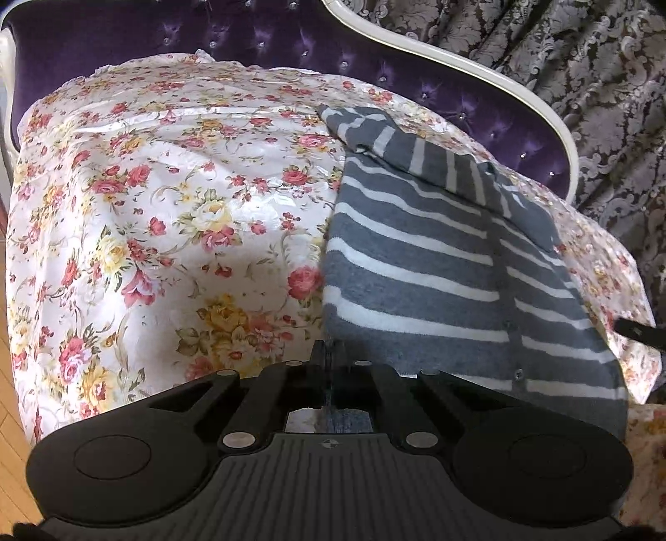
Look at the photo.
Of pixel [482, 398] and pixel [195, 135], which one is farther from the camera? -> pixel [195, 135]
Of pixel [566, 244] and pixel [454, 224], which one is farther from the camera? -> pixel [566, 244]
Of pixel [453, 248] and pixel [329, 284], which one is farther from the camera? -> pixel [453, 248]
